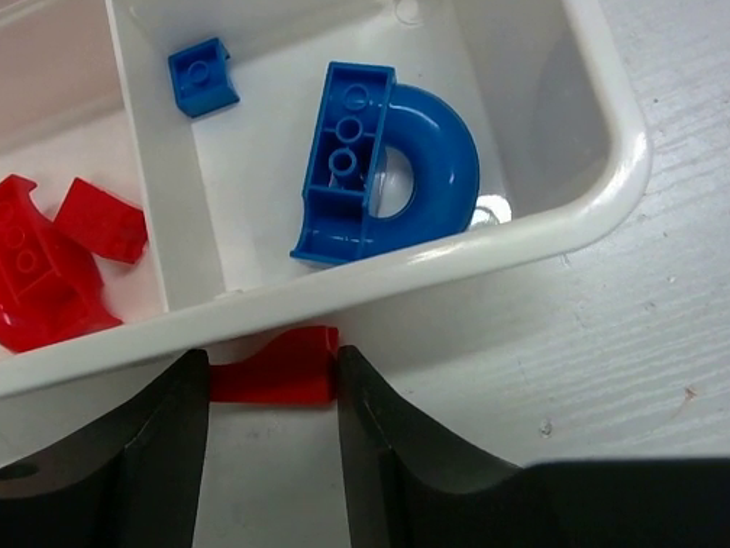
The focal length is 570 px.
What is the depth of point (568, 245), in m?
0.08
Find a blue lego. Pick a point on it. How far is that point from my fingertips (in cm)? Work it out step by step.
Where the fingertips would meet: at (273, 361), depth ≈ 14.9 cm
Blue lego: at (370, 112), depth ≈ 13.6 cm
Ahead = object depth − fingertip depth = 13.6 − 14.9 = -1.3 cm
Right of the fingertips ≈ 2.3 cm
Down from the fingertips ≈ -6.1 cm
Distance = √(ahead² + right² + down²) = √((-1.3)² + 2.3² + (-6.1)²) = 6.6 cm
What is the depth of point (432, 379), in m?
0.15
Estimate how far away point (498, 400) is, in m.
0.14
